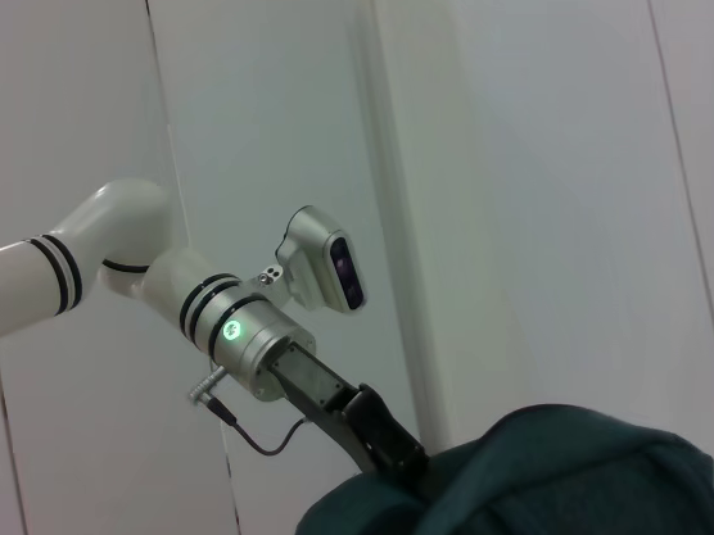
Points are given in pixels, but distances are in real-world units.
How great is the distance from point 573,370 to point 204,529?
3.181 feet

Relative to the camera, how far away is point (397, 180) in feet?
4.72

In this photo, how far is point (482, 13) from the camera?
3.170ft

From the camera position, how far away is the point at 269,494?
5.135ft

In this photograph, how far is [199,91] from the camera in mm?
1538

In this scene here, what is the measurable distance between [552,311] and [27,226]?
1.08m

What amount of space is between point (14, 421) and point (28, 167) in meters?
0.51

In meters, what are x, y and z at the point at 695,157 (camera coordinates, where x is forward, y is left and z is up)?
(0.629, -0.270, 0.088)

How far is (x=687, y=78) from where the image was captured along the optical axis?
2.041ft

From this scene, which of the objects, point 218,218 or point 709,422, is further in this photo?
point 218,218

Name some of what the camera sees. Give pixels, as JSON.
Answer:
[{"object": "bag", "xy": [546, 499]}]

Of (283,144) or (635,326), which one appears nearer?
(635,326)

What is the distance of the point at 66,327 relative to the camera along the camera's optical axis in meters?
1.54

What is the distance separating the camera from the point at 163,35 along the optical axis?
5.034ft

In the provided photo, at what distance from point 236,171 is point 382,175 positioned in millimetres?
288

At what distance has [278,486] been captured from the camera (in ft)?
5.13

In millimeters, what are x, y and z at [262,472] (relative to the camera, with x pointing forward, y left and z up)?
(1563, 190, -413)

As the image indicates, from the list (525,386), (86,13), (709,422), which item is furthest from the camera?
(86,13)
